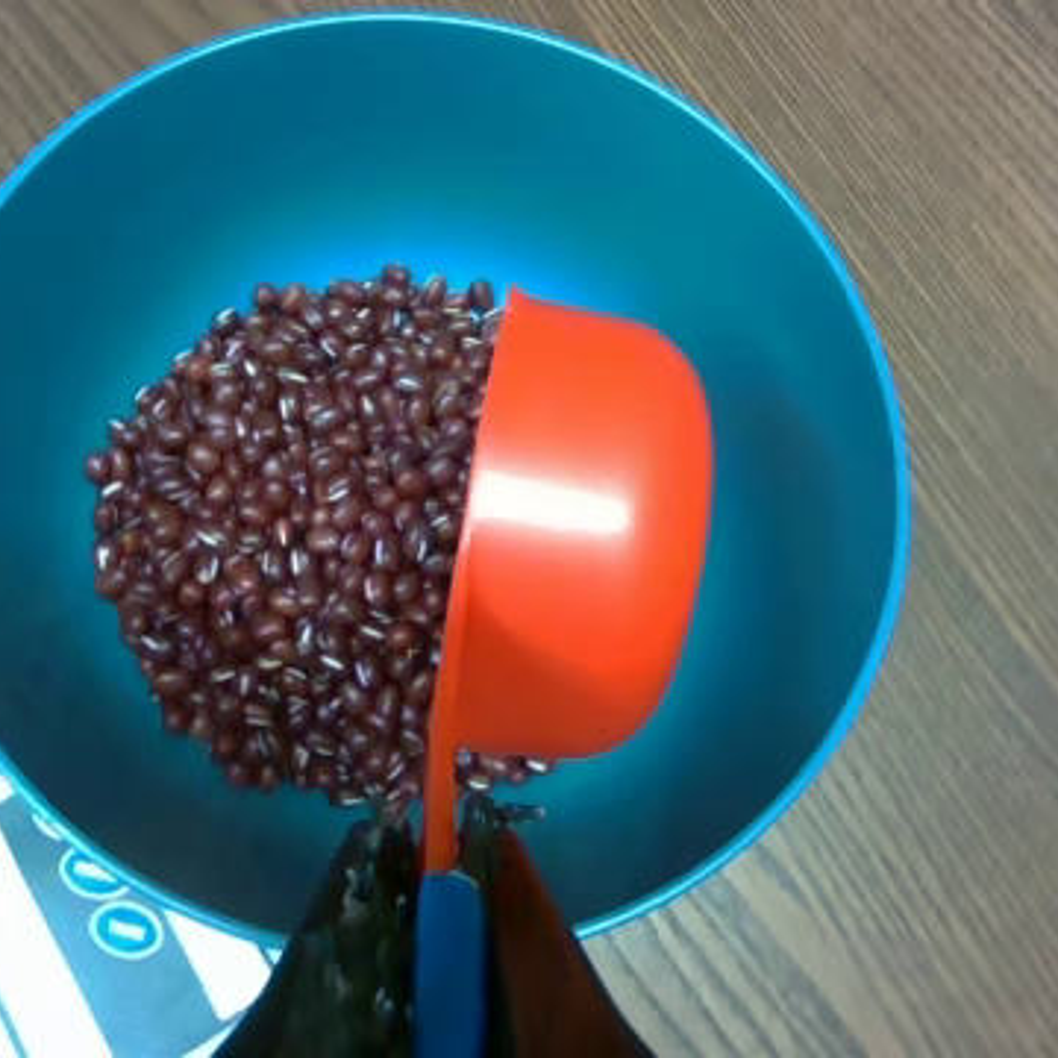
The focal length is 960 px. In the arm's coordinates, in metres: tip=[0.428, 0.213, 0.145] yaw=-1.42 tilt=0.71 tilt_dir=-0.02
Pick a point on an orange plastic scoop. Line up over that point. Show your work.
Orange plastic scoop: pixel (592, 468)
Spot straight below the gripper: (374, 824)
Gap right in the image ≈ 0.016 m
Gap up in the image ≈ 0.044 m
Image right, in the arm's axes = (cos(yaw), sin(yaw)) = (cos(-1.42), sin(-1.42)) = (0.150, -0.989)
Image up, in the arm's axes = (-sin(yaw), cos(yaw)) = (0.989, 0.150)
Move = gap right · image right + gap up · image up = 0.016 · (0.150, -0.989) + 0.044 · (0.989, 0.150) = (0.046, -0.009) m
Goal = tip + move = (0.428, 0.213) + (0.046, -0.009) = (0.474, 0.204) m
Distance to move = √(0.046² + (-0.009)²) = 0.047 m
Lined up already (within 0.02 m)? 0.047 ≥ 0.02, so no
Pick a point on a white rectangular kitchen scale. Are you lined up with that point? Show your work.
White rectangular kitchen scale: pixel (95, 974)
Spot straight below the gripper: (374, 824)
Gap right in the image ≈ -0.060 m
Gap up in the image ≈ -0.031 m
Image right, in the arm's axes = (cos(yaw), sin(yaw)) = (cos(-1.42), sin(-1.42)) = (0.150, -0.989)
Image up, in the arm's axes = (-sin(yaw), cos(yaw)) = (0.989, 0.150)
Move = gap right · image right + gap up · image up = -0.060 · (0.150, -0.989) + (-0.031) · (0.989, 0.150) = (-0.040, 0.055) m
Goal = tip + move = (0.428, 0.213) + (-0.040, 0.055) = (0.388, 0.268) m
Distance to move = √((-0.040)² + 0.055²) = 0.068 m
Lined up (within 0.02 m)? 0.068 ≥ 0.02, so no
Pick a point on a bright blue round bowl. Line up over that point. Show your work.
Bright blue round bowl: pixel (342, 145)
Spot straight below the gripper: (374, 824)
Gap right in the image ≈ -0.015 m
Gap up in the image ≈ 0.139 m
Image right, in the arm's axes = (cos(yaw), sin(yaw)) = (cos(-1.42), sin(-1.42)) = (0.150, -0.989)
Image up, in the arm's axes = (-sin(yaw), cos(yaw)) = (0.989, 0.150)
Move = gap right · image right + gap up · image up = -0.015 · (0.150, -0.989) + 0.139 · (0.989, 0.150) = (0.135, 0.036) m
Goal = tip + move = (0.428, 0.213) + (0.135, 0.036) = (0.563, 0.249) m
Distance to move = √(0.135² + 0.036²) = 0.140 m
Lined up already (within 0.02 m)? 0.140 ≥ 0.02, so no
